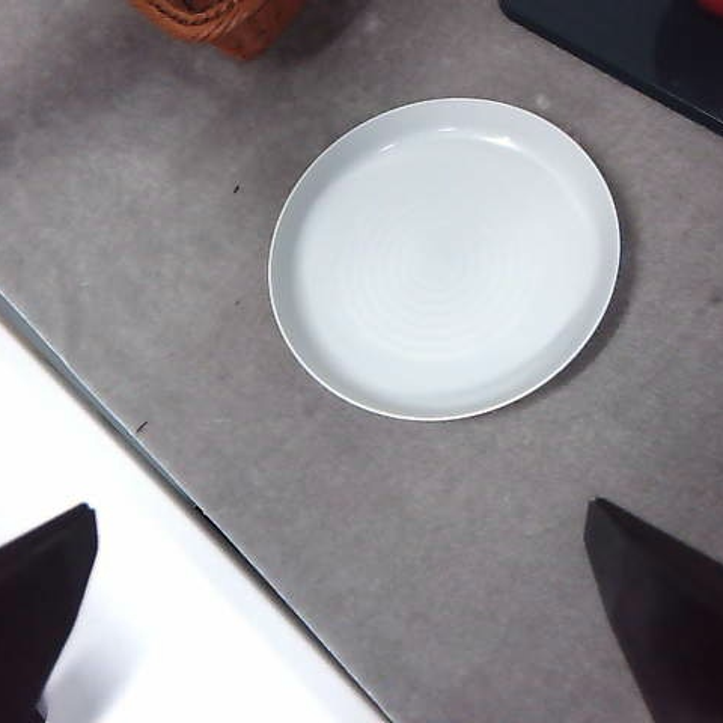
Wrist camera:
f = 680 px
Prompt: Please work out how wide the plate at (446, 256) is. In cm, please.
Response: 18.6

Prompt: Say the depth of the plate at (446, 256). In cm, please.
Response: 37.4

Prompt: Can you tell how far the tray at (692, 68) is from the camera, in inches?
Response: 14.3

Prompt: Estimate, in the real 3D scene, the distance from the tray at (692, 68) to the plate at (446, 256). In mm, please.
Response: 163

